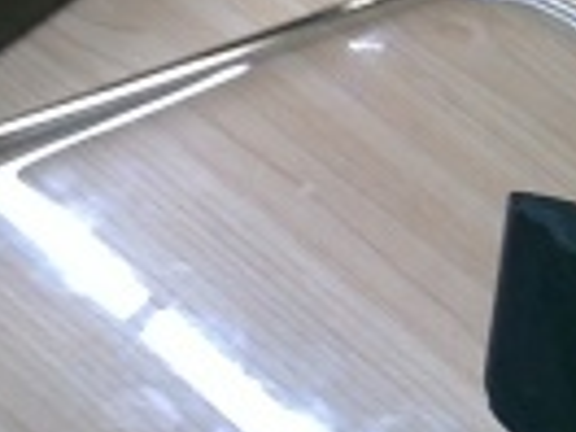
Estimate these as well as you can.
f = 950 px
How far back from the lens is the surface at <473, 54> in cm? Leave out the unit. 26.2
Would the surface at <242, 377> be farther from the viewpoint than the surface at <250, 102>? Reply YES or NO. NO
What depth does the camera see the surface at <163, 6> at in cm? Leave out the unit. 24.4
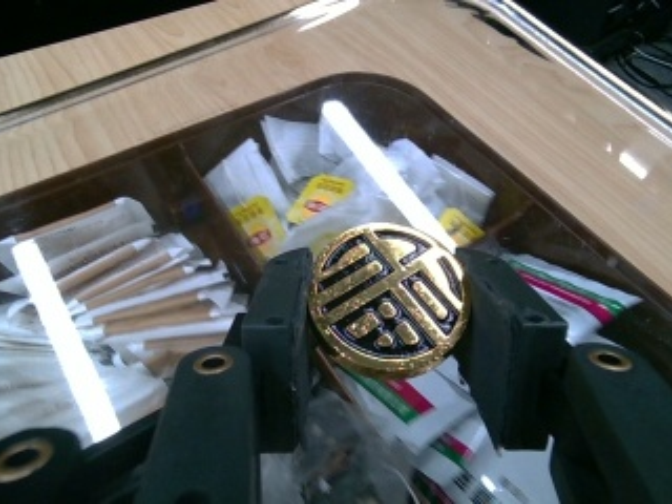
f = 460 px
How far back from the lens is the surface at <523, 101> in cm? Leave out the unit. 35.2
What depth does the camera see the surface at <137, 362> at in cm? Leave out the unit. 16.8
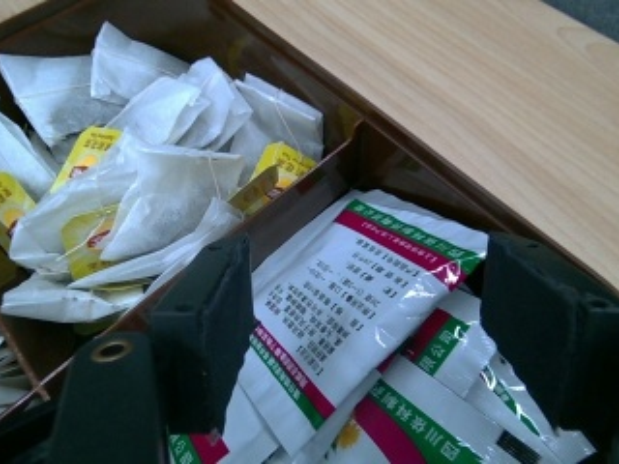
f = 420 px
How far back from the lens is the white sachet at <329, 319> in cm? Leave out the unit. 12.2
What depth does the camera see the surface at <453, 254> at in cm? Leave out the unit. 12.0
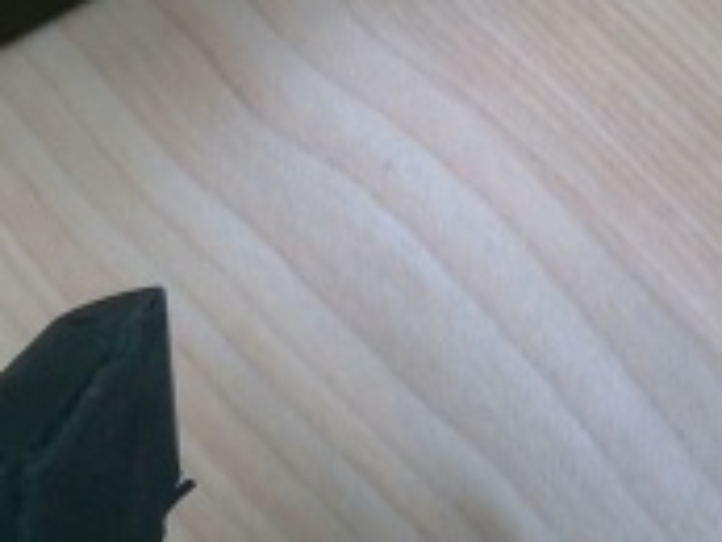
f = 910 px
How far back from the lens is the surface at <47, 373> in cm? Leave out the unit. 7.6
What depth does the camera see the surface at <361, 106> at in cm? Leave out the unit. 15.8
